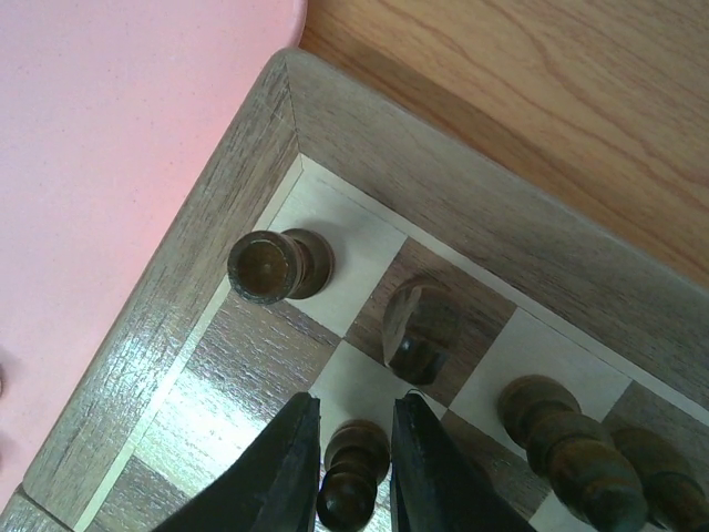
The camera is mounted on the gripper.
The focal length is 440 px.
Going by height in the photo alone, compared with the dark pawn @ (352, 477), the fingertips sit higher.
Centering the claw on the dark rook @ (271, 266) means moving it 0.016 m to the left and 0.038 m up.
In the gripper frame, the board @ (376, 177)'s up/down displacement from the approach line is 0.045 m up.
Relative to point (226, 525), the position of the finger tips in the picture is higher.
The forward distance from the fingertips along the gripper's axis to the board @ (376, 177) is 0.032 m.
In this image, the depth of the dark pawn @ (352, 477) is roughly 0.085 m.
